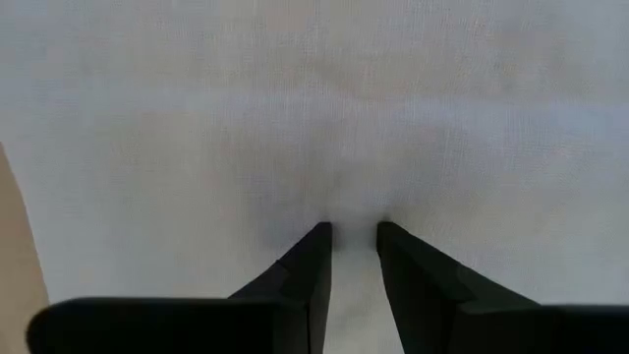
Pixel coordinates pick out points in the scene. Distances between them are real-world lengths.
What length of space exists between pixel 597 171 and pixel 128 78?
0.14 m

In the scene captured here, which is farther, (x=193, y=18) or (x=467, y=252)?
(x=467, y=252)

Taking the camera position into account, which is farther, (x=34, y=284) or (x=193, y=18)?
(x=34, y=284)

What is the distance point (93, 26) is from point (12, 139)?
1.81 inches

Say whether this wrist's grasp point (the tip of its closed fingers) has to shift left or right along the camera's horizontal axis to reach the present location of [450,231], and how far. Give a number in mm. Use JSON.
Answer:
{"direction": "right", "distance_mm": 33}

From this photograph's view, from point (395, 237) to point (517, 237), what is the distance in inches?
1.80

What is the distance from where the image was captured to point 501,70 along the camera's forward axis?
0.09 metres

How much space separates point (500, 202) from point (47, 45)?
0.456 ft

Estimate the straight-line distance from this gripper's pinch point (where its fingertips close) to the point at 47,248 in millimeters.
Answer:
105

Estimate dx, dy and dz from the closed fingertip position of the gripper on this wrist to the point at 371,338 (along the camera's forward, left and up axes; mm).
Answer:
(9, -10, -40)

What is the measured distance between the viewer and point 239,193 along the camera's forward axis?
0.324 ft

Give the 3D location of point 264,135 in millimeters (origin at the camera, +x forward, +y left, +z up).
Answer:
(93, 15, 13)

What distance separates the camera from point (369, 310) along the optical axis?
112 millimetres

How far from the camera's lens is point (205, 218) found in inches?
4.02

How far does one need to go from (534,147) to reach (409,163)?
1.43 inches

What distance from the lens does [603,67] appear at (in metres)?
0.09

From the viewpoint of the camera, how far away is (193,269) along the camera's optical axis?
0.11m

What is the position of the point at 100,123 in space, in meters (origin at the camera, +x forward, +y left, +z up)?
(0.094, 0.065, 0.017)

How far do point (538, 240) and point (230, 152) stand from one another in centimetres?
10.2

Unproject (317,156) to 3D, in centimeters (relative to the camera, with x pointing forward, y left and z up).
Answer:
(9.4, 0.0, 0.7)

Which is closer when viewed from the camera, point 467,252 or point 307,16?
point 307,16

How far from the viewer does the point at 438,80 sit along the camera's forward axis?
0.09 meters

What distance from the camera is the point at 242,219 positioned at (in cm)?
10.2

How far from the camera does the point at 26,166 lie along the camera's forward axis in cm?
10.0

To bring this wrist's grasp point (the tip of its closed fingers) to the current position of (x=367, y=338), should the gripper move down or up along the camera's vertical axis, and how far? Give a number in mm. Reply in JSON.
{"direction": "down", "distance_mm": 39}
